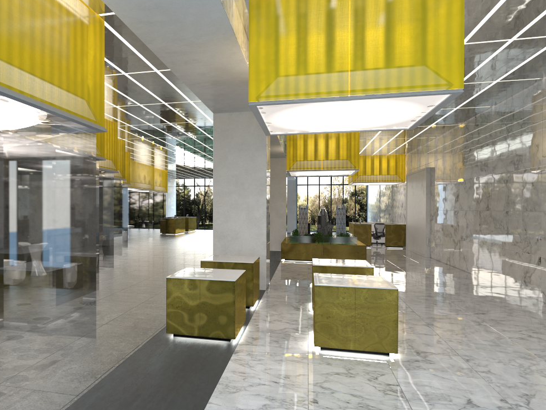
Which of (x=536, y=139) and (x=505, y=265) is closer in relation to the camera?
(x=536, y=139)

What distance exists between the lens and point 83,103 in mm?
7557

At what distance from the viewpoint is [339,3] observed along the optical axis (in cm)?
788

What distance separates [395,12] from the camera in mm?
7822

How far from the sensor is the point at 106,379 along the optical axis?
251 inches

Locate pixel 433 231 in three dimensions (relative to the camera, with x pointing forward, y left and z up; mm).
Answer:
(26159, -7626, -1343)

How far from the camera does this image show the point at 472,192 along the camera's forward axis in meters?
20.4

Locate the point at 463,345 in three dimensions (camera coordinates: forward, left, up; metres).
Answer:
(9.60, -3.29, -2.52)

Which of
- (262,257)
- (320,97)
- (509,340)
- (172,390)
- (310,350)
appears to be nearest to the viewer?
(172,390)

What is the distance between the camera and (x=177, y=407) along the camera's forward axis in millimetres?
5668

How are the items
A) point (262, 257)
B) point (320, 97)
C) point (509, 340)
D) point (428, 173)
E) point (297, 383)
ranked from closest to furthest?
point (297, 383)
point (320, 97)
point (509, 340)
point (262, 257)
point (428, 173)

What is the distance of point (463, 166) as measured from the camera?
21.4 metres

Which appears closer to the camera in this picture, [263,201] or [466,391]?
[466,391]

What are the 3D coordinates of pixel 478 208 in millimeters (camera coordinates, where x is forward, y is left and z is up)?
(19593, -7200, -159)

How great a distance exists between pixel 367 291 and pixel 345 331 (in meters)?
0.76

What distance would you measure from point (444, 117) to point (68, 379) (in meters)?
17.5

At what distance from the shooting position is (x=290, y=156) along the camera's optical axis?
73.7 ft

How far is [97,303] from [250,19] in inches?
299

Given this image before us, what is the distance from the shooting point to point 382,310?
8.38m

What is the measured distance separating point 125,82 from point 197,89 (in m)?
2.42

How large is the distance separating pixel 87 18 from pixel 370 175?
1059 inches

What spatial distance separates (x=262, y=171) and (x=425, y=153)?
612 inches

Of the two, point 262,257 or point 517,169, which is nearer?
point 262,257
